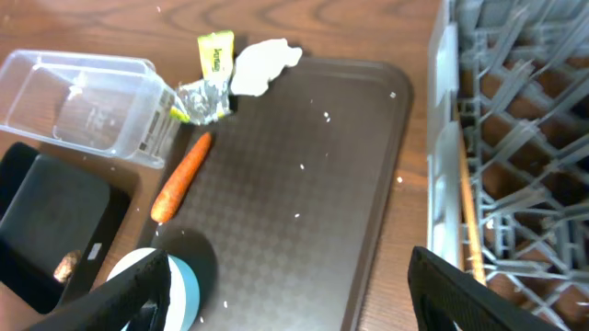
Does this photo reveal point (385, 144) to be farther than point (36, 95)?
No

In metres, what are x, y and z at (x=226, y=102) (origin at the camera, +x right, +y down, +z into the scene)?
(-0.091, -0.086, 0.419)

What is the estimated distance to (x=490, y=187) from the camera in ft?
0.971

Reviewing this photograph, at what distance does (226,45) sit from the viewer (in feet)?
1.435

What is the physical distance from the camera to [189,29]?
0.513 metres

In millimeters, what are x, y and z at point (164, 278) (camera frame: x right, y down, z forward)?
(-38, 34, 88)

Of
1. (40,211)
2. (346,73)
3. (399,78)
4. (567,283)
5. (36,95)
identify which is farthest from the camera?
(36,95)

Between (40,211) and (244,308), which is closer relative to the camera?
(244,308)

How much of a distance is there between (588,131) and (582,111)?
2.0 cm

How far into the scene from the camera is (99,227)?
400 millimetres

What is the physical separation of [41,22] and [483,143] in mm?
903

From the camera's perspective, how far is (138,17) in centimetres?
56.6

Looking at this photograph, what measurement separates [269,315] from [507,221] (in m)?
0.261

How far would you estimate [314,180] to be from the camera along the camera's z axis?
1.186ft

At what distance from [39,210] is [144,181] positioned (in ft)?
0.703

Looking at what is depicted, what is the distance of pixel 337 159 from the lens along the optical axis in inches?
14.15

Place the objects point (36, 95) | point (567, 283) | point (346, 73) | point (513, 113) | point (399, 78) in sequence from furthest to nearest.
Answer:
point (36, 95), point (346, 73), point (399, 78), point (513, 113), point (567, 283)

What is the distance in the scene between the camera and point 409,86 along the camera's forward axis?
0.360 m

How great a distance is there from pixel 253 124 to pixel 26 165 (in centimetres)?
43.7

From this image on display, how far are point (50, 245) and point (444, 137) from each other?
1.871 ft

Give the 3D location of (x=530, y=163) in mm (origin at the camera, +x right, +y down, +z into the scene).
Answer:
(238, 0, 295)

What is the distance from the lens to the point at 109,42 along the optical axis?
0.572 meters

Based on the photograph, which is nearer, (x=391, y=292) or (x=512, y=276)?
(x=512, y=276)
